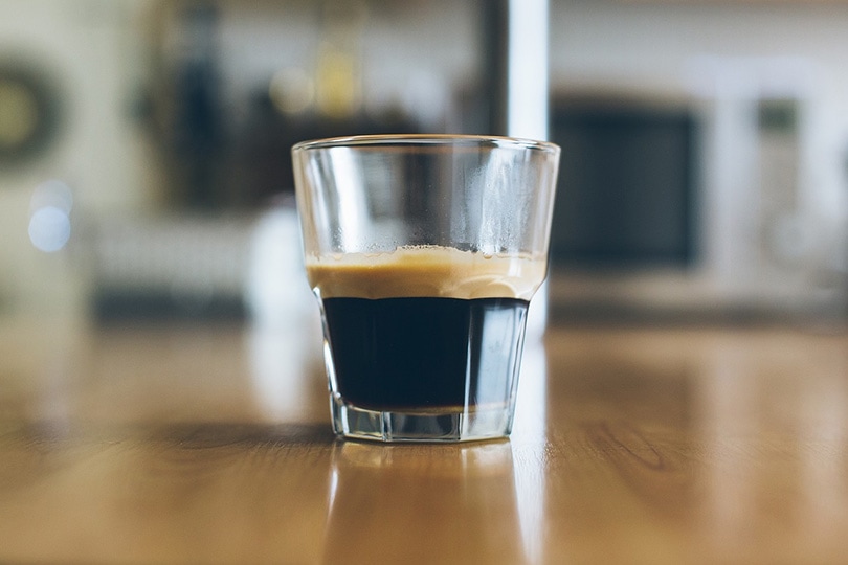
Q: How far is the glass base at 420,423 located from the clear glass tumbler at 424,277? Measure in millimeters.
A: 36
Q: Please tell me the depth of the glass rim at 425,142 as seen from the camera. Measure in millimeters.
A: 318
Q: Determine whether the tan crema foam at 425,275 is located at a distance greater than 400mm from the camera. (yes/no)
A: No.
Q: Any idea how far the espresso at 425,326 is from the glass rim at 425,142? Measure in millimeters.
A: 46
